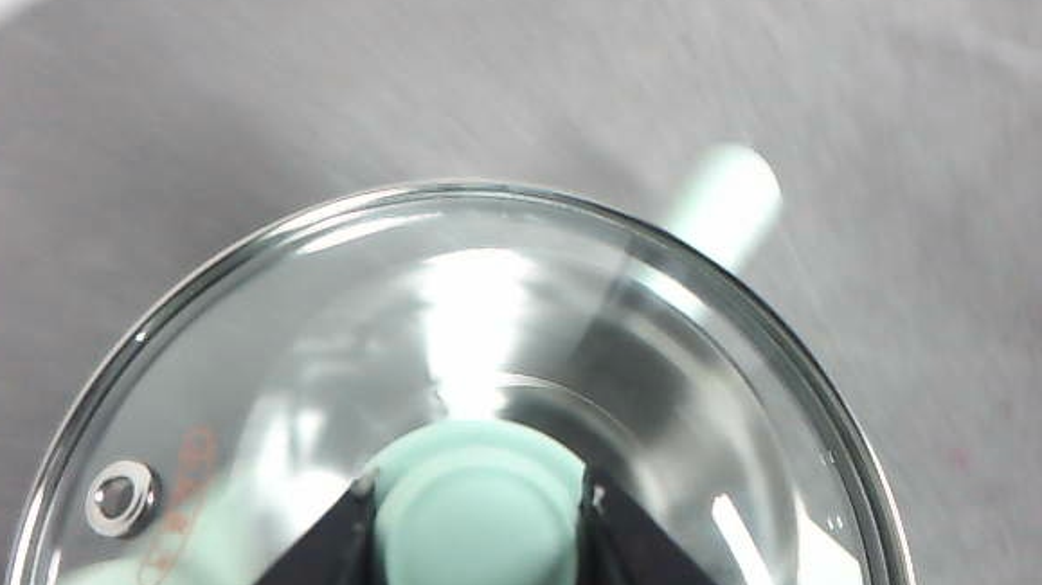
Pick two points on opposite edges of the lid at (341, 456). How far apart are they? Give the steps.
True size ≈ 15.0 cm
Opposite edges: (52, 453), (874, 462)
Size in pixels = sqrt((874 - 52)^2 + (462 - 453)^2) = 822 px
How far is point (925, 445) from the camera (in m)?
0.388
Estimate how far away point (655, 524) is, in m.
0.102
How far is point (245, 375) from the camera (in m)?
0.163
